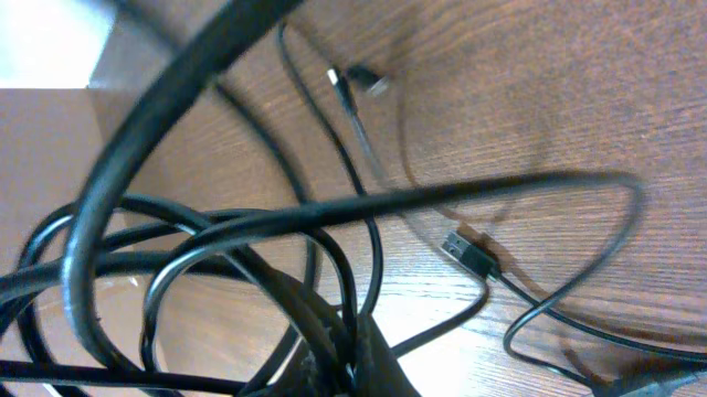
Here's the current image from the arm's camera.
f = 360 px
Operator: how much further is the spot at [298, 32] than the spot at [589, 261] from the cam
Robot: 103 mm
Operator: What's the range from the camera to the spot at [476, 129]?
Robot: 186 mm
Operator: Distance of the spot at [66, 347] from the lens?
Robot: 657 mm
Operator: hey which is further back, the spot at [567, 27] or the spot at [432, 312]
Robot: the spot at [432, 312]
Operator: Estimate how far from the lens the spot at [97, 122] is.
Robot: 752 mm
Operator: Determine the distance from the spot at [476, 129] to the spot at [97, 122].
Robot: 834 mm
